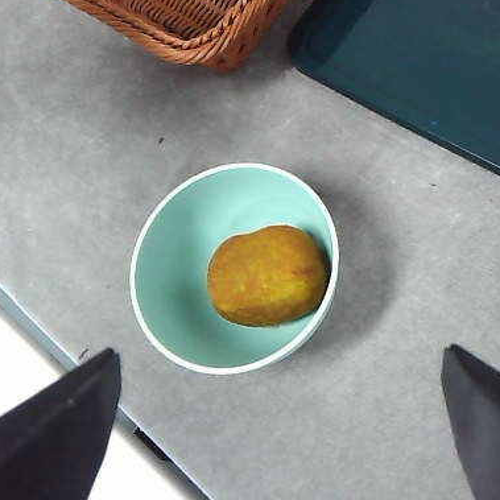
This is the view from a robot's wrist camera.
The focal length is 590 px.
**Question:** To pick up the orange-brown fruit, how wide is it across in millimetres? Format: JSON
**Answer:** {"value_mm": 68}

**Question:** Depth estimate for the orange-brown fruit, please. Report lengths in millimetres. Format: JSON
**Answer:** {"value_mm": 325}

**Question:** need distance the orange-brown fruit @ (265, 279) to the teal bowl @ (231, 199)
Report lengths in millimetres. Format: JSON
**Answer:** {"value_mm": 68}

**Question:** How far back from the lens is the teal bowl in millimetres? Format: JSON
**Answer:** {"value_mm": 371}

